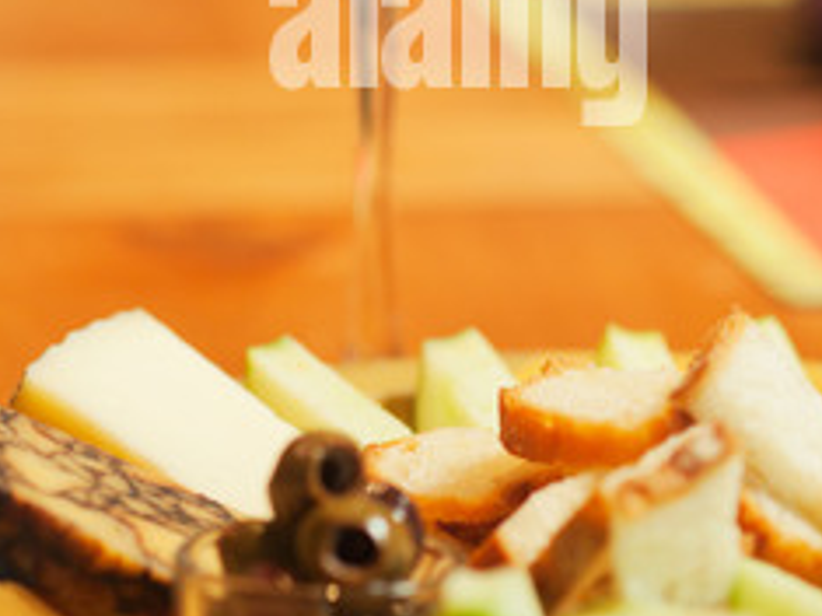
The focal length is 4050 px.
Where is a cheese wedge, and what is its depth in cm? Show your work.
Position in the image: (159, 407)
Edge pixels: (47, 351), (274, 467)
Span in the image = √((274 - 47)² + (467 - 351)²) = 255 px
Real span ≈ 4.1 cm
Distance from the camera = focal length × real span / span in the image = 4050 × 4.1 / 255 = 65.1 cm
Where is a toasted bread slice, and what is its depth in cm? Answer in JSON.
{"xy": [781, 421], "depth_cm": 61.0}
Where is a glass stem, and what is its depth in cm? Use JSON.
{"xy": [372, 152], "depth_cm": 79.4}
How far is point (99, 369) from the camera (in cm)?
65.0
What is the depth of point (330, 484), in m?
0.582
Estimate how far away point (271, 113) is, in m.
1.043
